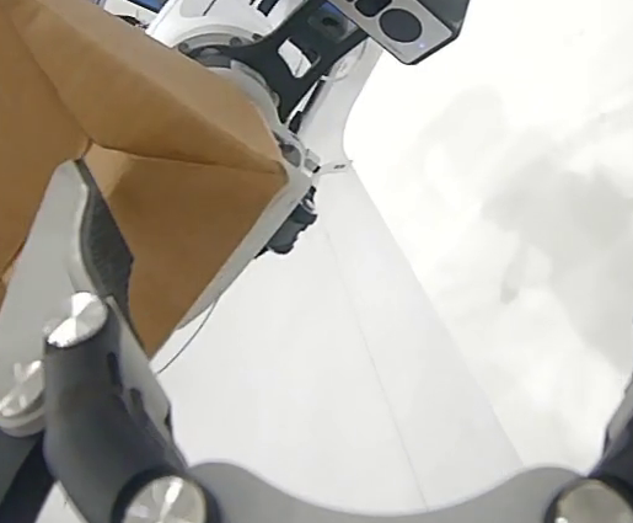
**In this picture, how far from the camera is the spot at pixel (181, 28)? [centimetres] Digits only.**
30.5

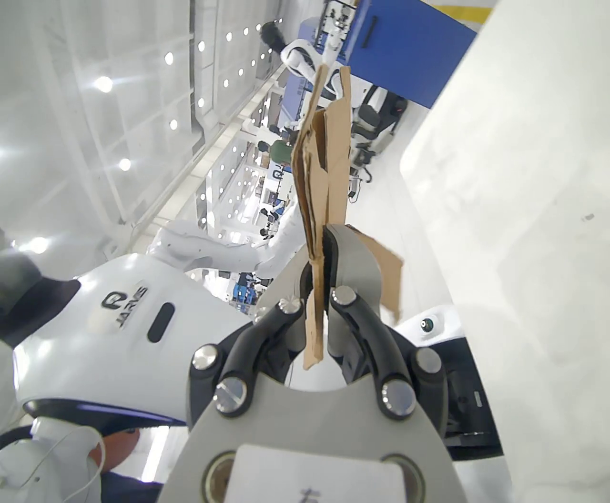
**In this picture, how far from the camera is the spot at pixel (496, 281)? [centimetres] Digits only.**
31.7

